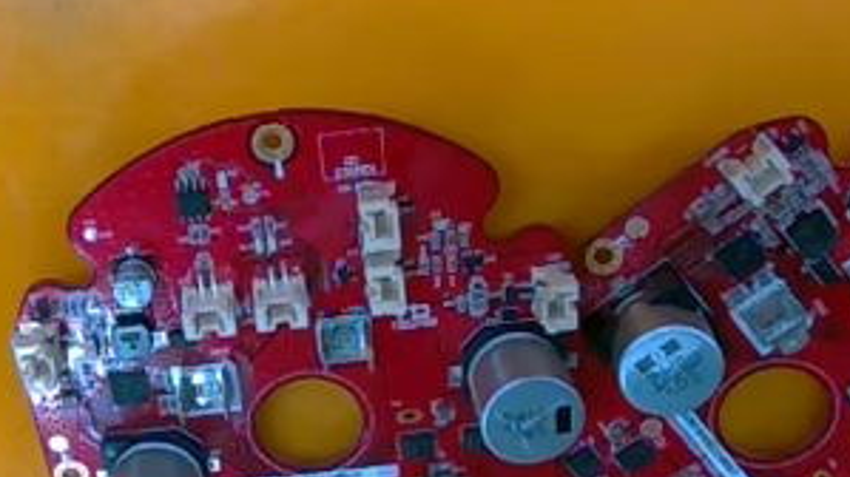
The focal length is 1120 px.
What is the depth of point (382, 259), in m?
0.168
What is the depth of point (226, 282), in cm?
17.3
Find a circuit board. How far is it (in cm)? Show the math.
Pixel: (211, 273)
Edge pixels: (15, 350), (467, 350)
Apparent size = 467 - 15 = 452 px
Physical size ≈ 7.2 cm
Depth = focal length × physical size / apparent size = 1120 × 7.2 / 452 = 17.8 cm
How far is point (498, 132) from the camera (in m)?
0.177
